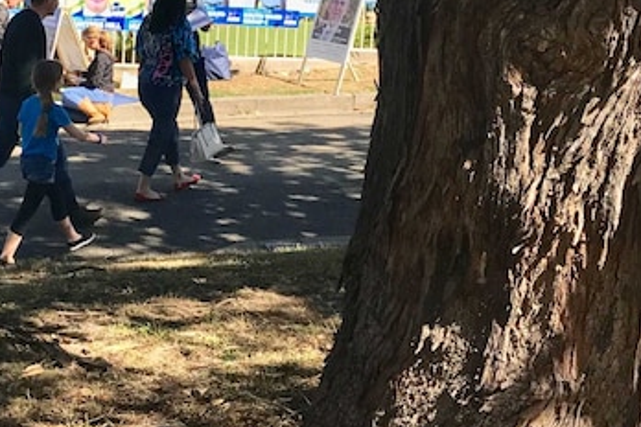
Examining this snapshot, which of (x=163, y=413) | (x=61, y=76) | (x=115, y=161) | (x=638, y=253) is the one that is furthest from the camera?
(x=115, y=161)

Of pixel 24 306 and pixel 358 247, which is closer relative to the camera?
pixel 358 247

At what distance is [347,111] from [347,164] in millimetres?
4398

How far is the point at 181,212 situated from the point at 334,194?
147 cm

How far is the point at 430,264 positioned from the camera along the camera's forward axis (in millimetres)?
3158

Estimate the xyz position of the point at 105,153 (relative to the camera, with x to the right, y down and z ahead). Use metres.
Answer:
(-1.97, -0.56, 12.70)

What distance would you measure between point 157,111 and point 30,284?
314cm

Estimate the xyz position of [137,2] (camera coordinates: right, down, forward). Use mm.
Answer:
(-2580, -2978, 19270)

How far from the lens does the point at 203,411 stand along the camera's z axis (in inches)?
198

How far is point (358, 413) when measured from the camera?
10.8 ft

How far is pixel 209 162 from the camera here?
1224cm

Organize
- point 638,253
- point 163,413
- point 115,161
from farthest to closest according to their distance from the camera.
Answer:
point 115,161
point 163,413
point 638,253

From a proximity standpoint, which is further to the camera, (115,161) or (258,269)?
(115,161)

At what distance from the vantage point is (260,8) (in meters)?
20.0

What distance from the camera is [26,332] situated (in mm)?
6099

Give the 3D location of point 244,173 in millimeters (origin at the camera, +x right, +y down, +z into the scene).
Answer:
(-656, -345, 11821)

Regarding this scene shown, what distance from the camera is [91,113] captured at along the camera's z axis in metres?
12.1

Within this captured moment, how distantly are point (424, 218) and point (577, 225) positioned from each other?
36cm

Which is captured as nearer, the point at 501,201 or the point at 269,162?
the point at 501,201

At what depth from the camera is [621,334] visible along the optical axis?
3062mm

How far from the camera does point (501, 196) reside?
3020mm

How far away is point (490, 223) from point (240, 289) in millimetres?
3981

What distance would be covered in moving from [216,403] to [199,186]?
6055 millimetres
